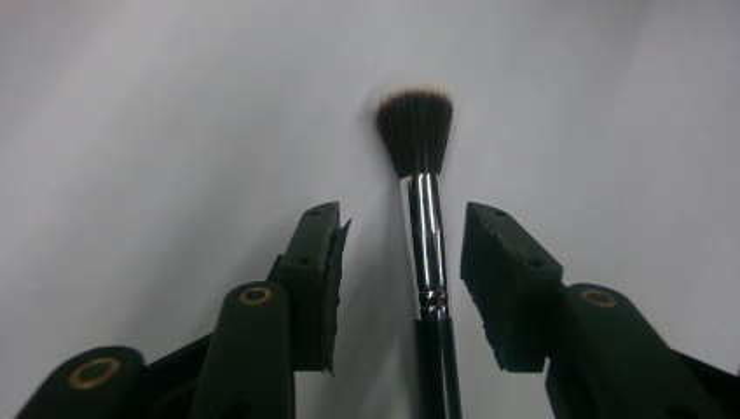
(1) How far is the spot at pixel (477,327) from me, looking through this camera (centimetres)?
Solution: 13.0 centimetres, roughly.
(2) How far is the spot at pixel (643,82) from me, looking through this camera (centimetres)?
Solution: 15.6 centimetres, roughly.
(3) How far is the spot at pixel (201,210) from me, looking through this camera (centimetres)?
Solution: 13.0 centimetres, roughly.
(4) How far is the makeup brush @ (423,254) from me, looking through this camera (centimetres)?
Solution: 12.2 centimetres, roughly.
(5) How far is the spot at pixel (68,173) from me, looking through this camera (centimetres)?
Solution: 12.8 centimetres, roughly.
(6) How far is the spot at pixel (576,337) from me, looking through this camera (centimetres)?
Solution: 6.1 centimetres, roughly.
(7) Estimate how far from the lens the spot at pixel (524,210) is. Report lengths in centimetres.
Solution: I'd estimate 14.0 centimetres.
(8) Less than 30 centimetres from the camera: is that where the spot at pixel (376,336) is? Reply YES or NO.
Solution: YES
